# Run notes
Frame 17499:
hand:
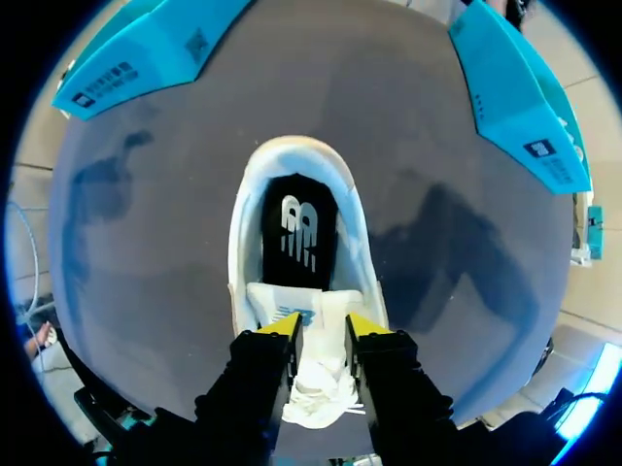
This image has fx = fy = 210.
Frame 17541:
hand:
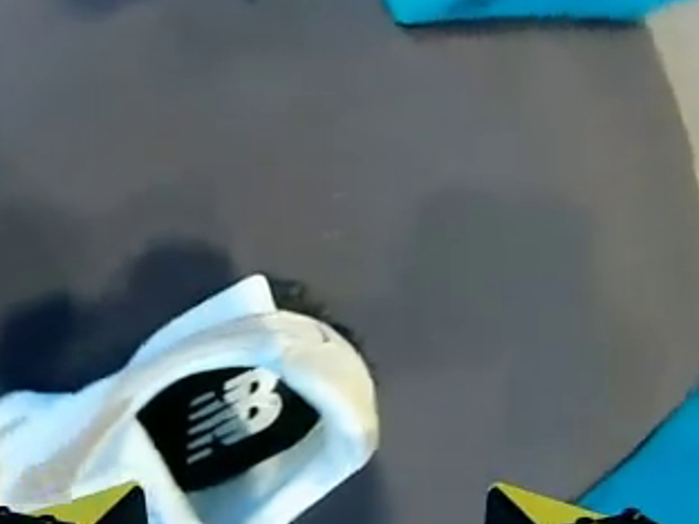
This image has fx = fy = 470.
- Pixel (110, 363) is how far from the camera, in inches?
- 8.9 inches.
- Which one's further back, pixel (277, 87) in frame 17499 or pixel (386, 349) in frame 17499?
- Pixel (277, 87) in frame 17499.
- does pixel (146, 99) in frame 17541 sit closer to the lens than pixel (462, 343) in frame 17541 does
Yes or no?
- Yes.
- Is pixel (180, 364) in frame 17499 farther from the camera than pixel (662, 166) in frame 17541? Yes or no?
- No.
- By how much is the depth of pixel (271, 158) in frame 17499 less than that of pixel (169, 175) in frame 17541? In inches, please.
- 6.1 inches.
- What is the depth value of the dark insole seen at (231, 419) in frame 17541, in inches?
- 8.2 inches.
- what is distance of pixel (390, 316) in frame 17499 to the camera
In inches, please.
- 8.6 inches.
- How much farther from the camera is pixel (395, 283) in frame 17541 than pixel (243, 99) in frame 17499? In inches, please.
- 4.0 inches.
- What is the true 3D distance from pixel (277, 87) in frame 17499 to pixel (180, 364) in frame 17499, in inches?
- 15.1 inches.
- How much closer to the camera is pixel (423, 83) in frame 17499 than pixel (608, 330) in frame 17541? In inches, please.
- 6.1 inches.
